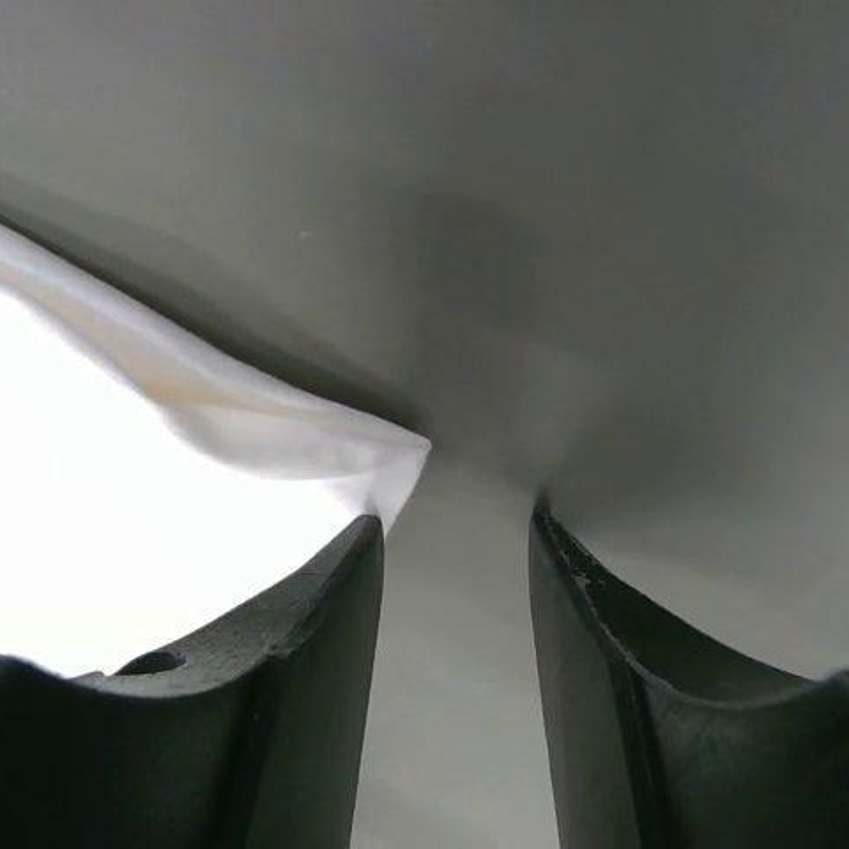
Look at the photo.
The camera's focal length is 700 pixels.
Determine whether the gripper is lined up with the white cloth near (115, 481) to a tolerance of 5 cm.
Answer: No
